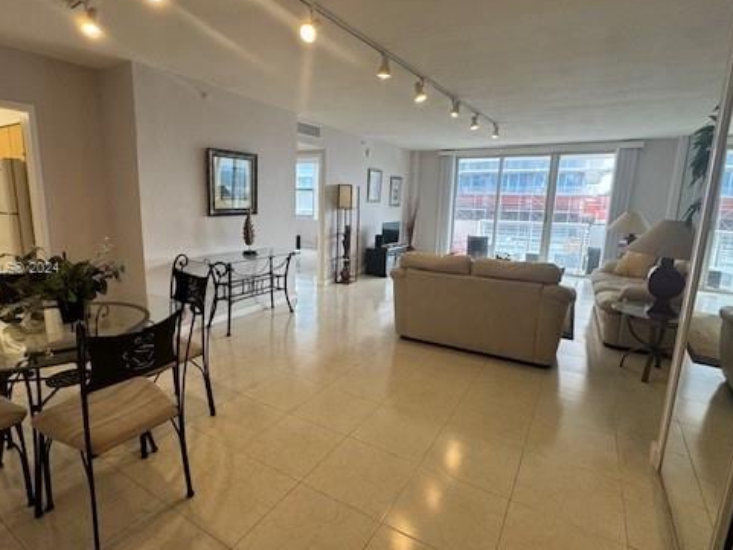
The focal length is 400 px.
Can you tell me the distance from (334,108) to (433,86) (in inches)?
55.7

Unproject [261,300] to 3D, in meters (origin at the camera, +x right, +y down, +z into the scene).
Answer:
(-1.32, 0.31, 4.87)

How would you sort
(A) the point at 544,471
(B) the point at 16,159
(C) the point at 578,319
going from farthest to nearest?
(C) the point at 578,319 > (B) the point at 16,159 > (A) the point at 544,471

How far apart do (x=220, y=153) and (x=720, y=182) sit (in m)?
3.70

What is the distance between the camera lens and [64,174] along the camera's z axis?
3174 mm

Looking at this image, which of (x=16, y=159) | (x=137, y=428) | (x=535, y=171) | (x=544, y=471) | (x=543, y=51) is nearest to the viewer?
(x=137, y=428)

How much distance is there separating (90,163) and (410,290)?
3060 mm

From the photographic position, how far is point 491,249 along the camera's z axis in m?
8.25

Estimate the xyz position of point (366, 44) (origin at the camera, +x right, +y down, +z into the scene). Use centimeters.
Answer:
(-1, -156, 270)

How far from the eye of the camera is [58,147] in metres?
3.11

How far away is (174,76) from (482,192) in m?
6.34

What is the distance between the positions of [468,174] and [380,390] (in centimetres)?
650

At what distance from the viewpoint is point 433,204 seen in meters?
8.63

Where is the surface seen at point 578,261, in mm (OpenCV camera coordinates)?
(3830, -263, 7676)

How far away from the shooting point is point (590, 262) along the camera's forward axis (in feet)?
24.6

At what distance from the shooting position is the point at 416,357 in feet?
11.7

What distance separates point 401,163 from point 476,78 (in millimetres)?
4819

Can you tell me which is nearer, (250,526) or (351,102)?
(250,526)

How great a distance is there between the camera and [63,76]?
306cm

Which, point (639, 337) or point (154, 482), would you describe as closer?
point (154, 482)

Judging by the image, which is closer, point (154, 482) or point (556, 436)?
point (154, 482)

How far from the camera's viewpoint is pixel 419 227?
8.88 m

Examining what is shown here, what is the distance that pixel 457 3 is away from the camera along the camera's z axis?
2.17 meters
